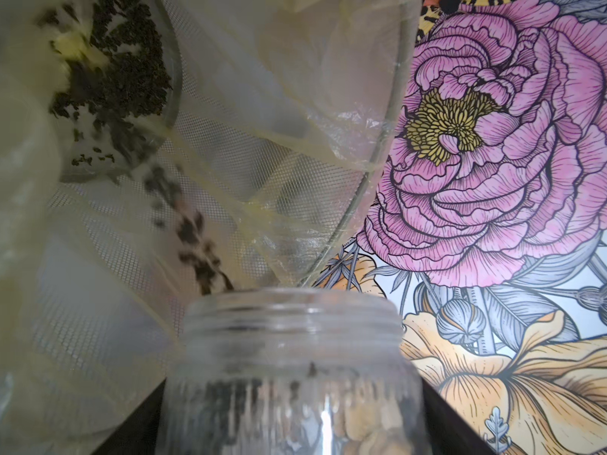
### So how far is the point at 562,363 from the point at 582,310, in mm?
58

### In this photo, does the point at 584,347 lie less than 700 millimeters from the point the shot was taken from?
Yes.

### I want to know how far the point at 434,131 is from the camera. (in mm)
342

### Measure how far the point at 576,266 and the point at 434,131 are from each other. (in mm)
207

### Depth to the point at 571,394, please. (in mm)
276

